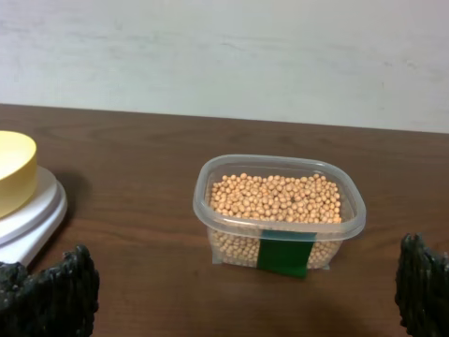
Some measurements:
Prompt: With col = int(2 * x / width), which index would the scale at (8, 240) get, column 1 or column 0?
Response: column 0

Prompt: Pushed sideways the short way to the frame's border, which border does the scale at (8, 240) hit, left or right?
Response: left

